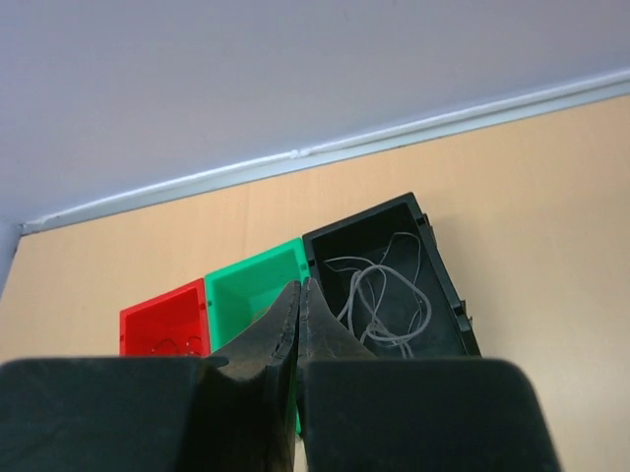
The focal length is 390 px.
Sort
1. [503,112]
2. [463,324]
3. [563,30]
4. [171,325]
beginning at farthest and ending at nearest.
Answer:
1. [171,325]
2. [503,112]
3. [563,30]
4. [463,324]

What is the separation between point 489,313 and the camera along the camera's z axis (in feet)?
1.24

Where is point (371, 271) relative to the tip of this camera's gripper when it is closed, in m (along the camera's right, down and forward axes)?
(0.066, 0.018, 0.282)

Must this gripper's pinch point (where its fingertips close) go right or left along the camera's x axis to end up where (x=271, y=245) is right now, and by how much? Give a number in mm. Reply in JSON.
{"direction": "left", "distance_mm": 54}

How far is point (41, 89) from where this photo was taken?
0.46m

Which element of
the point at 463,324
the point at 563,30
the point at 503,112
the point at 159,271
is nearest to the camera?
the point at 463,324

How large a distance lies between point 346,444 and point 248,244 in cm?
49.5

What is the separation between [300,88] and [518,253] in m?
0.30

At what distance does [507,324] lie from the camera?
367 millimetres

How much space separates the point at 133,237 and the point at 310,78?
0.37m

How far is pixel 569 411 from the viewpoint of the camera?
0.32m

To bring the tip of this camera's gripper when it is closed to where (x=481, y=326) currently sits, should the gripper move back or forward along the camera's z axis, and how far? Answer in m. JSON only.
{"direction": "forward", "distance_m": 0.226}

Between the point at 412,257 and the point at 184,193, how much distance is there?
14.56 inches

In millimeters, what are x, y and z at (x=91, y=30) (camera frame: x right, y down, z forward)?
(-225, -207, 383)

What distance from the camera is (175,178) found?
627mm

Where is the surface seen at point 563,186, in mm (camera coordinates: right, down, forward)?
(254, -54, 397)

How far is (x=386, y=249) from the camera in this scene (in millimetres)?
429

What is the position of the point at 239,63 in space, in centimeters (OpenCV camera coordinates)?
(-8.3, -18.9, 41.8)

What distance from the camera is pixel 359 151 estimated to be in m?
0.51

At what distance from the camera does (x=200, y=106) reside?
0.48 meters

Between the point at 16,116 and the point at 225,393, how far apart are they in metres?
0.62

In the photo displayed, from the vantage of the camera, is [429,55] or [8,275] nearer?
[429,55]

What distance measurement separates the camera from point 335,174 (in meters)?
0.51

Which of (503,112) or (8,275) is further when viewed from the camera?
(8,275)

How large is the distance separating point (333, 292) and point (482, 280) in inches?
5.96

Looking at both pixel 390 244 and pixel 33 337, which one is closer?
pixel 390 244

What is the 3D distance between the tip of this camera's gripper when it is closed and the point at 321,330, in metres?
0.06
